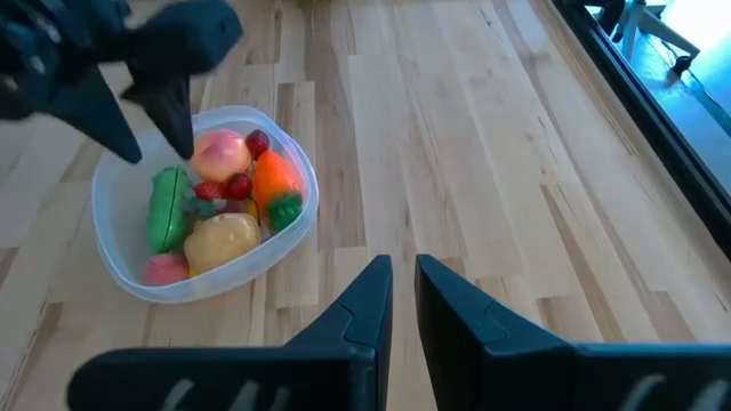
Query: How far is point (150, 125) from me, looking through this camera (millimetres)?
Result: 412 mm or so.
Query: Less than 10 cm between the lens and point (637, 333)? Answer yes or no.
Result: No.
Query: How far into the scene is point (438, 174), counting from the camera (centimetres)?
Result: 37.8 cm or so.
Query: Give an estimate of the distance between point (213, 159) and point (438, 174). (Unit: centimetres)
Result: Looks like 21.5 cm.
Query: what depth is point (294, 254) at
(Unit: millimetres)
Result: Maybe 326 mm.
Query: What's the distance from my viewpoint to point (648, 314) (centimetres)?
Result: 29.9 cm from the camera.
